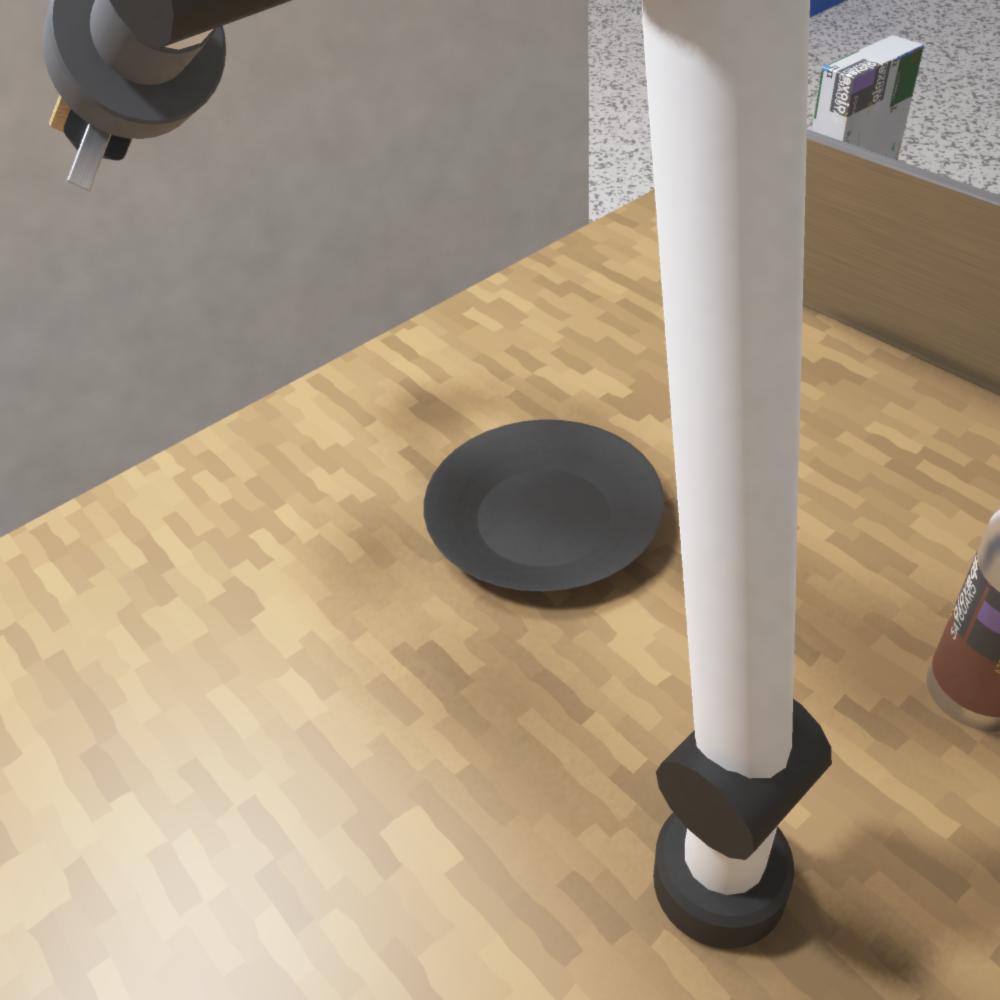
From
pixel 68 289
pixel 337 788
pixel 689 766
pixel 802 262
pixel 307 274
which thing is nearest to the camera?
pixel 802 262

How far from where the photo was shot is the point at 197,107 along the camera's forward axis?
0.458m

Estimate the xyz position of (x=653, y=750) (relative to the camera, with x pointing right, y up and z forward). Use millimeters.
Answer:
(91, -149, 590)

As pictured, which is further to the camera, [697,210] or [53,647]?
[53,647]

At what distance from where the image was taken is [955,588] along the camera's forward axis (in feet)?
2.165

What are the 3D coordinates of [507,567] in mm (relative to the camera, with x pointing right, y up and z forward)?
(5, -47, 687)

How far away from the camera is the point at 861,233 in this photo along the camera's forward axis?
2.485 ft

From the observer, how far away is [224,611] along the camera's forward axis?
687 millimetres

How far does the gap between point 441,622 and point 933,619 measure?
0.322 meters

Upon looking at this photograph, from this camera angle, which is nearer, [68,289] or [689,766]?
[689,766]

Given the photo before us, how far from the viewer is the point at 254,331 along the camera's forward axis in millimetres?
1164

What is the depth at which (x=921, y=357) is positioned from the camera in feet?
2.713

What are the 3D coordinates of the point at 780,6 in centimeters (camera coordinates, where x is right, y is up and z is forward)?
(6.6, 11.5, 23.1)

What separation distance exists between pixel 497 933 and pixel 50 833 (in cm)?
26.9

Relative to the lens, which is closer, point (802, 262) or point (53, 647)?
point (802, 262)

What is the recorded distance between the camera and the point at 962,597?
0.551m

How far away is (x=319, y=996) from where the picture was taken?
1.654 feet

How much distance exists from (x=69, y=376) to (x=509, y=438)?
1.765 ft

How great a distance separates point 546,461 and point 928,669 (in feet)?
1.002

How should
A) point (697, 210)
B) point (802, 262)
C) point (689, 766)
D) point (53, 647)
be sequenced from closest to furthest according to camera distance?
point (697, 210) → point (802, 262) → point (689, 766) → point (53, 647)

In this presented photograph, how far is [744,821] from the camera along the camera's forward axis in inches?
16.08

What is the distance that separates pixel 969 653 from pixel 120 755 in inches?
19.91

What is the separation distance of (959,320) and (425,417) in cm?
42.3
